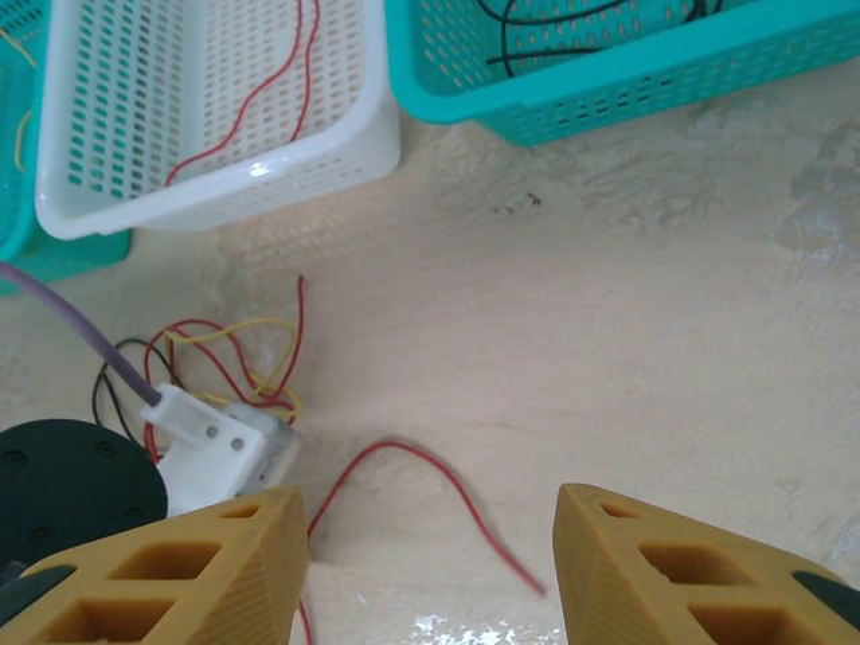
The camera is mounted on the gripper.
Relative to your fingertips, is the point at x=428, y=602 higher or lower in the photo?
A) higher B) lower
B

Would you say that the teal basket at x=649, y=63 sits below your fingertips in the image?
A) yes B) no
B

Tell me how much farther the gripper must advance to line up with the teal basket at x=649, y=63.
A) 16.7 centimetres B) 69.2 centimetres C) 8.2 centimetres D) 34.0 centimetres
A

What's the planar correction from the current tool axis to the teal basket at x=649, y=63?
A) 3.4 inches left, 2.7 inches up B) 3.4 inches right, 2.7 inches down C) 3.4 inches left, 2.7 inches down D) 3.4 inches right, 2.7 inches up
D

